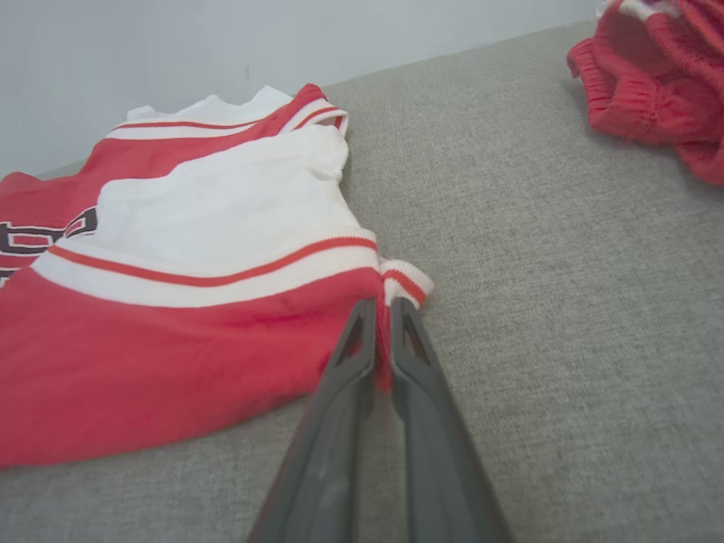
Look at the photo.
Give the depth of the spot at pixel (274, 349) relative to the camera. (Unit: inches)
4.6 in.
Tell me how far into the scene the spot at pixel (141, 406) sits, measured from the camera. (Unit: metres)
0.118 m.
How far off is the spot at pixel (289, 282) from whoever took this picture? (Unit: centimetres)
12.4 cm.
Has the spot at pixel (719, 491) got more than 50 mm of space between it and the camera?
Yep.
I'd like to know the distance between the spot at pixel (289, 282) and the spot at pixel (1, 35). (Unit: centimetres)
59.9 cm.
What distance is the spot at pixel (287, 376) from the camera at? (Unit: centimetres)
11.1 cm.
